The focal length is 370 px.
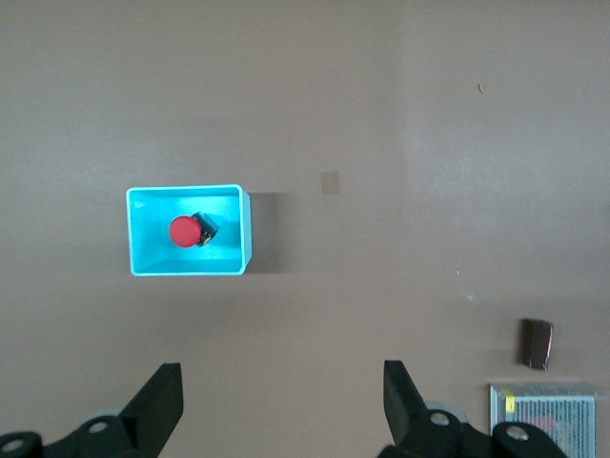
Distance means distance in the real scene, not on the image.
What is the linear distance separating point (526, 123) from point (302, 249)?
1.103 ft

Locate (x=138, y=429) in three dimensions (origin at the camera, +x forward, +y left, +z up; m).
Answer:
(0.114, 0.053, -0.061)

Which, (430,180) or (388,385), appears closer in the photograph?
(388,385)

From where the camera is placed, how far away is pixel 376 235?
0.500 metres

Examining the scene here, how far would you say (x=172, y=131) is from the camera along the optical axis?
0.508 metres

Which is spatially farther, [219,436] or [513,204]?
[219,436]

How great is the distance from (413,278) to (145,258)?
1.169 feet

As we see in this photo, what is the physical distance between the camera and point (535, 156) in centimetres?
47.9

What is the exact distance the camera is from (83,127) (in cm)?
51.5

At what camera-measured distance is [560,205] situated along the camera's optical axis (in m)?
0.481

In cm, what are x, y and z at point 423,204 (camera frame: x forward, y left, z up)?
(49.3, -15.5, 3.8)

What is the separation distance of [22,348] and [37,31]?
0.456 metres

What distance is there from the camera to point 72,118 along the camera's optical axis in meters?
0.515

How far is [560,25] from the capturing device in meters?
0.464

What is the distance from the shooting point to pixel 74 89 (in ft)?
1.679

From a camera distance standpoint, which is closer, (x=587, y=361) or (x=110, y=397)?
(x=587, y=361)

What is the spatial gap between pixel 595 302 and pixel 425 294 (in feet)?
0.734

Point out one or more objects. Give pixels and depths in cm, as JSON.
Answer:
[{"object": "button", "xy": [185, 232], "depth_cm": 43.5}, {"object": "box", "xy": [143, 258], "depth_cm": 47.4}]
